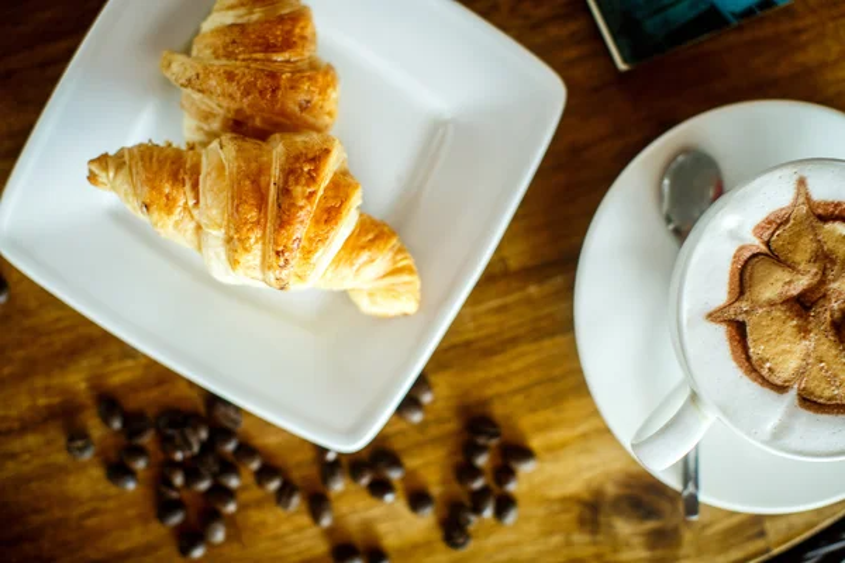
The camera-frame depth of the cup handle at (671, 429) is 339 mm.
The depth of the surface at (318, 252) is 358 mm.
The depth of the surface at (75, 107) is 378 mm.
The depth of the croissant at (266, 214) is 354 mm.
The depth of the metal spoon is 378 mm.
